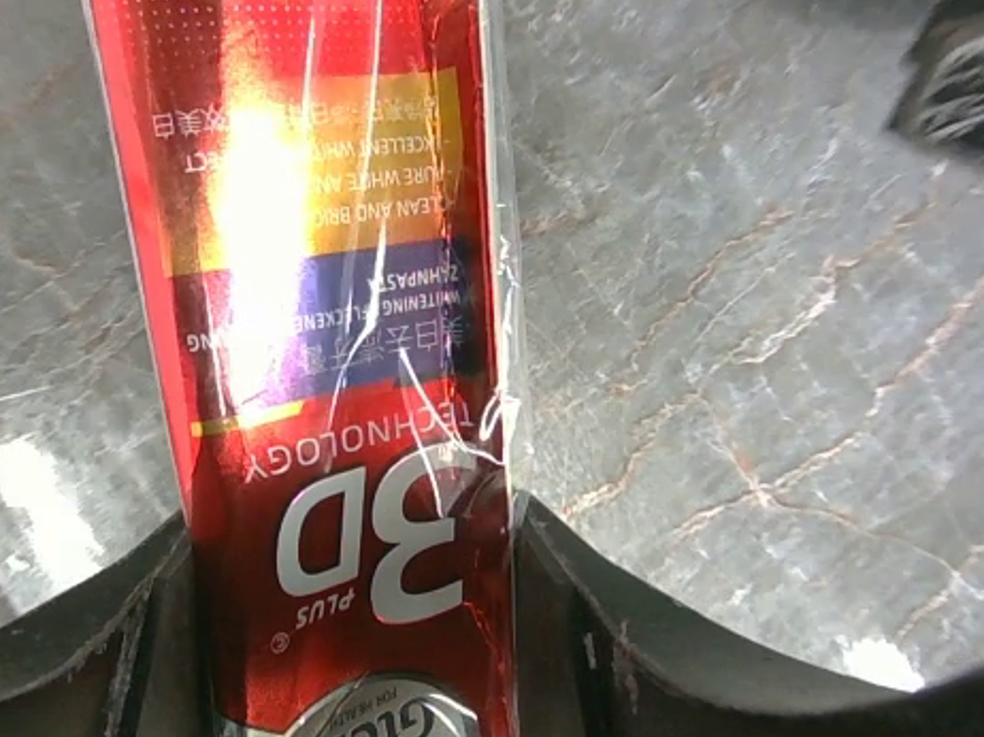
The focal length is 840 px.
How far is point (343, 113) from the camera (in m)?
0.109
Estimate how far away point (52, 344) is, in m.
0.207
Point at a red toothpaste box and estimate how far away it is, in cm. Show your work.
Location: (292, 43)
Edges: (164, 395), (501, 341)
Size in the image = √((501 - 164)² + (395 - 341)²) = 341 px
Physical size ≈ 4.7 cm
Distance = focal length · physical size / size in the image = 840 · 4.7 / 341 = 11.6 cm
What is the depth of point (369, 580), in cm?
11.8
